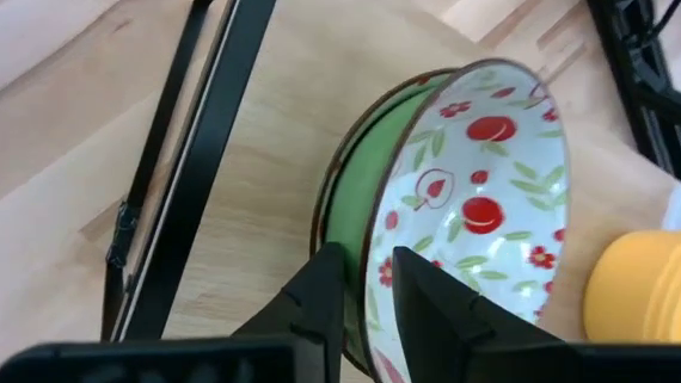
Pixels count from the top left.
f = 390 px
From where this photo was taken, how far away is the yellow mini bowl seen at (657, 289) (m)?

0.230

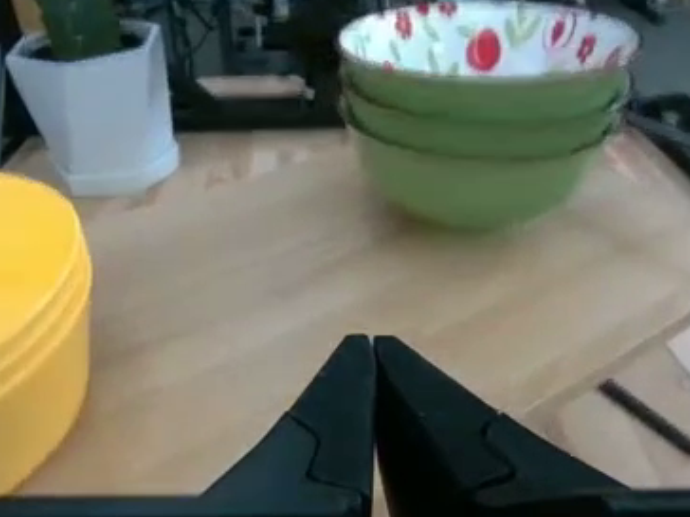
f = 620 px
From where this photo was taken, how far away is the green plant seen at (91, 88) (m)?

0.539

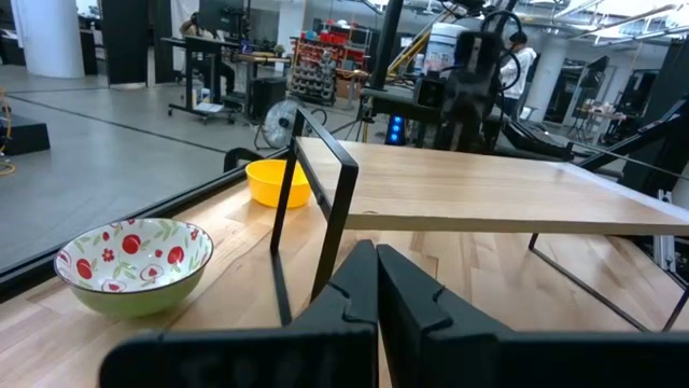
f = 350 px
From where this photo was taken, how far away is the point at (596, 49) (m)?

3.205

